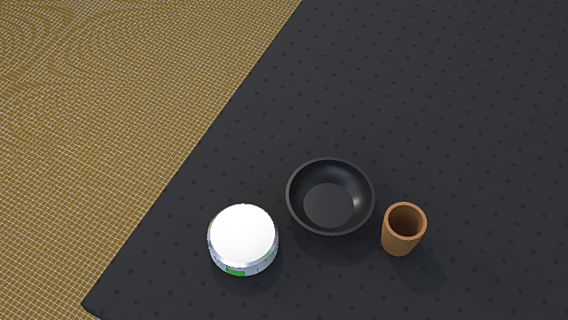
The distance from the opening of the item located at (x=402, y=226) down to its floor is 56 mm.
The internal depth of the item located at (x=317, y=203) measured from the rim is 27 mm.
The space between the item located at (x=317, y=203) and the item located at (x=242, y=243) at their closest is 21 mm.
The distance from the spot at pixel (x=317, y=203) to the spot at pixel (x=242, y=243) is 118 mm.
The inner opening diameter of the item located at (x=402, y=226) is 41 mm.
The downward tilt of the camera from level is 58 degrees.
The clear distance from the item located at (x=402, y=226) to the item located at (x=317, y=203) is 17 mm.
